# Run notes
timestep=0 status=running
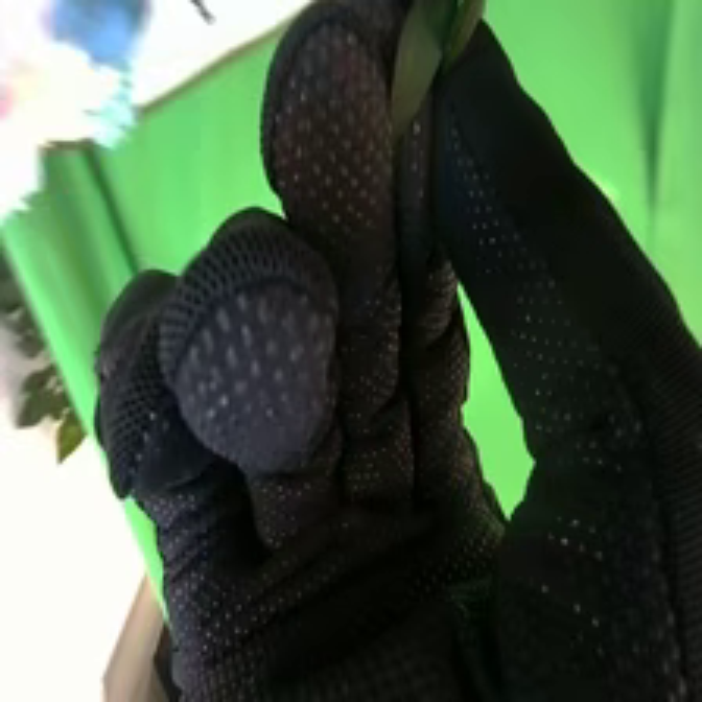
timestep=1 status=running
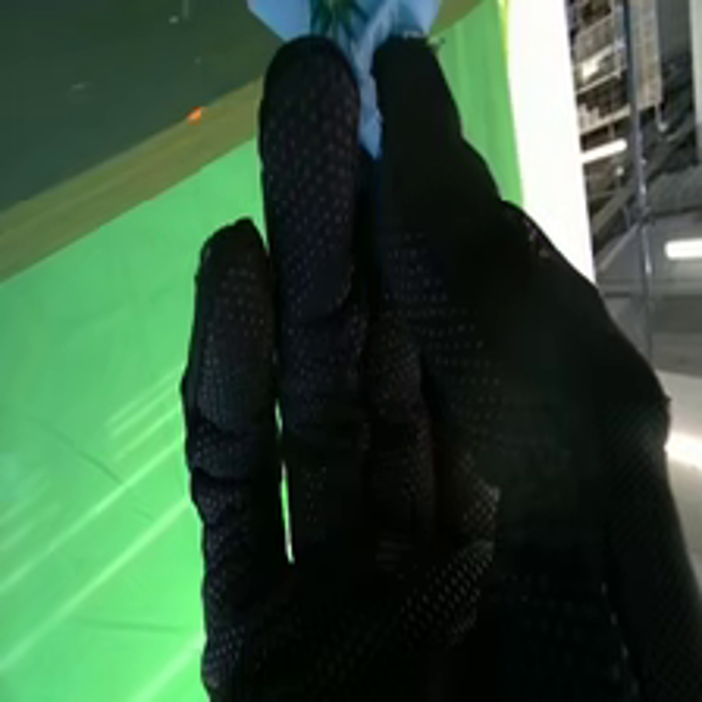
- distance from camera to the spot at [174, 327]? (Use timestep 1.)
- Around 46.1 centimetres
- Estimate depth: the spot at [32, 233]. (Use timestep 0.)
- Around 86.4 centimetres
